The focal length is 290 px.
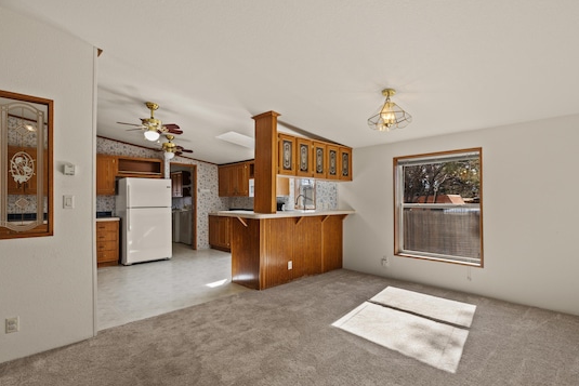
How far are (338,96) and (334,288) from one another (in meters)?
2.49

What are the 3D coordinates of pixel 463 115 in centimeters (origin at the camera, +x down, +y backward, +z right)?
(-90, -329, 203)

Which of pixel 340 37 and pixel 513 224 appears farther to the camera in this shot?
pixel 513 224

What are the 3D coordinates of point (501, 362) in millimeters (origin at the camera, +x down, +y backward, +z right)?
(1270, -2036, 1589)

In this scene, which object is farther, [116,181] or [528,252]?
[116,181]

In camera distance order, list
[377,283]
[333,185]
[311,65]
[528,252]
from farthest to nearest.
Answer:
[333,185]
[377,283]
[528,252]
[311,65]

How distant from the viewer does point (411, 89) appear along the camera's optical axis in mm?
2851

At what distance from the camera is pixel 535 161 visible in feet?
10.4

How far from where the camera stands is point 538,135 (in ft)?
10.3

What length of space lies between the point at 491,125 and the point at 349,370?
3311 millimetres

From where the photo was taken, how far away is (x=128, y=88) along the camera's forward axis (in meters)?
3.72

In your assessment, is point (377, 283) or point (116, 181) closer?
point (377, 283)

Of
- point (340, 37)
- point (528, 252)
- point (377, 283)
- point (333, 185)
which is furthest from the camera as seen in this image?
point (333, 185)

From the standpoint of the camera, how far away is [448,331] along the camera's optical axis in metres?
2.56

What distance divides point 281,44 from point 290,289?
294 centimetres

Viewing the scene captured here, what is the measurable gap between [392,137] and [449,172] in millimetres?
954

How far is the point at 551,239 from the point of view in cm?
304

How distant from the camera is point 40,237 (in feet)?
7.82

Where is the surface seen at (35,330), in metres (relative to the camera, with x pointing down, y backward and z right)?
(1.07, -2.33, -1.96)

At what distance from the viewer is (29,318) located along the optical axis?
7.58 feet

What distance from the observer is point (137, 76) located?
3.33 m

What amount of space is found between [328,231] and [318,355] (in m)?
2.87

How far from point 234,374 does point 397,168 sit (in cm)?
368
